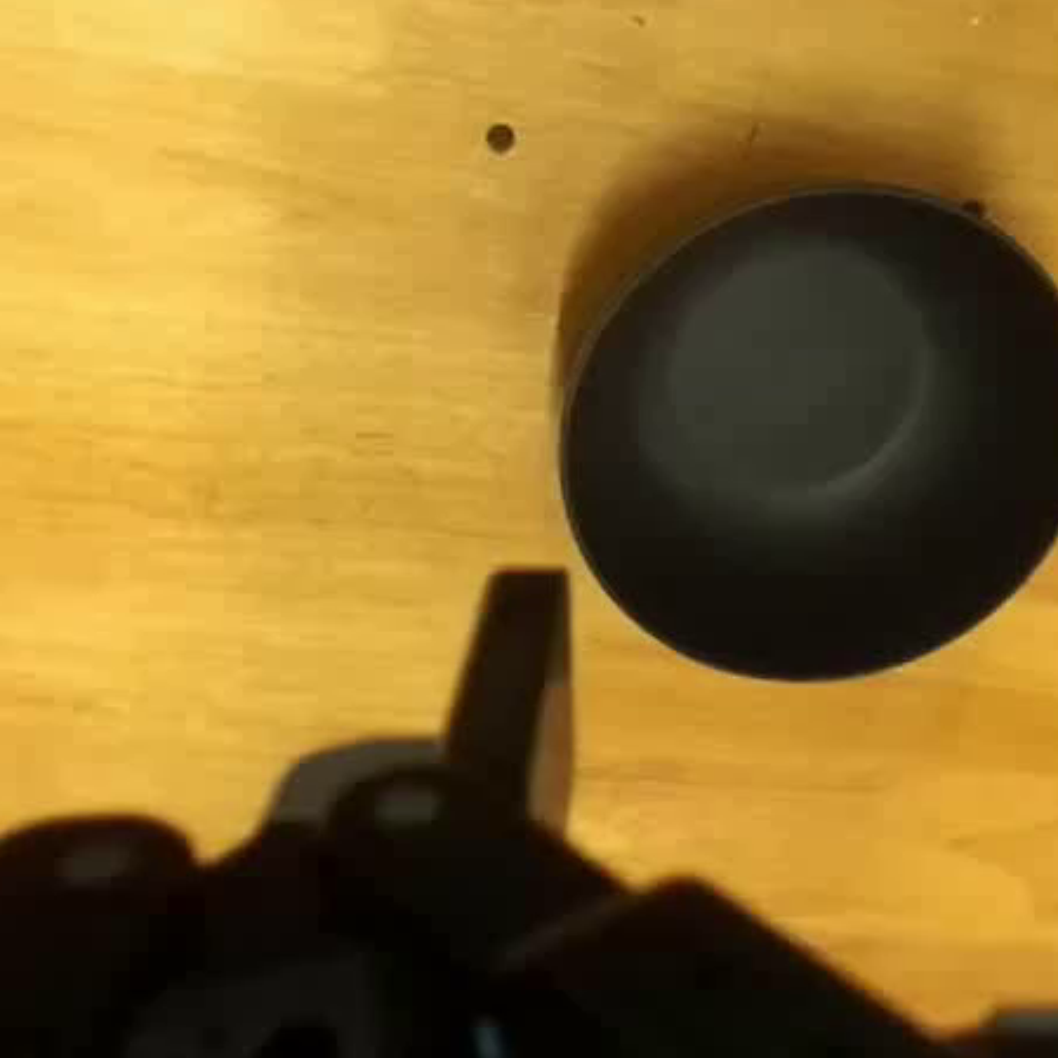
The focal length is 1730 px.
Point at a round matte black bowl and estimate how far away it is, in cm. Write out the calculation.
Position in the image: (823, 446)
Opposite edges: (751, 208), (902, 662)
Size in pixels = √((902 - 751)² + (662 - 208)²) = 478 px
Real size ≈ 16.7 cm
Depth = focal length × real size / size in pixels = 1730 × 16.7 / 478 = 60.4 cm
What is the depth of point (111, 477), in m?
0.580
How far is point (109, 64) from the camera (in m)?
0.526
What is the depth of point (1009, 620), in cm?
65.5
